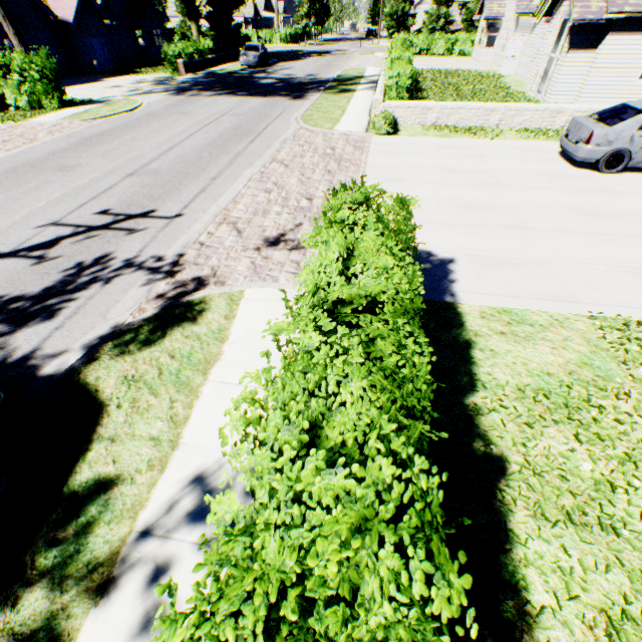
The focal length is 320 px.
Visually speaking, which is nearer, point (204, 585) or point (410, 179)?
point (204, 585)

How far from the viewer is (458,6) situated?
57.4m

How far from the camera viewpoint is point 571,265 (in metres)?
6.06

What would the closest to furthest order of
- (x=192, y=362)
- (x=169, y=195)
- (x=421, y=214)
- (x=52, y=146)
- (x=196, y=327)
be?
(x=192, y=362) → (x=196, y=327) → (x=421, y=214) → (x=169, y=195) → (x=52, y=146)

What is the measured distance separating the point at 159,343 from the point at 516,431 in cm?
472

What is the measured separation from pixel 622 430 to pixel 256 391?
4.25m

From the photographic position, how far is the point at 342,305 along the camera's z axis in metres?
2.88

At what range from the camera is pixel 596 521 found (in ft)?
9.93

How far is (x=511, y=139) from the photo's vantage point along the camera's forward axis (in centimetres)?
1214

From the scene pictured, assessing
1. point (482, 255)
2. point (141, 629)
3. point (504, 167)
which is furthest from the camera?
point (504, 167)

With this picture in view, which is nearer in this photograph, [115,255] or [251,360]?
[251,360]

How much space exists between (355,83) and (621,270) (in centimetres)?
2213

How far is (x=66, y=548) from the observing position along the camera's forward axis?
2820 millimetres

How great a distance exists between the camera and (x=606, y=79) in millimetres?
15516

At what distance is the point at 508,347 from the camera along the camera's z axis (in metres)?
4.61

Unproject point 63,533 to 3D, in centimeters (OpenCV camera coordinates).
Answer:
(-233, 192, 290)

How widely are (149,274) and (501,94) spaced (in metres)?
21.9

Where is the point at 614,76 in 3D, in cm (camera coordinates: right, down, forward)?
(1407, -1171, 1539)

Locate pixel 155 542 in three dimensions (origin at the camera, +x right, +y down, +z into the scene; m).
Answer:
(-1.47, 1.97, 2.85)

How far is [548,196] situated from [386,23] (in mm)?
56131

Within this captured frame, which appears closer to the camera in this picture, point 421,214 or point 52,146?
point 421,214

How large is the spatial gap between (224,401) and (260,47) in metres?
36.8

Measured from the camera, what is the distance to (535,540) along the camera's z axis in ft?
9.58
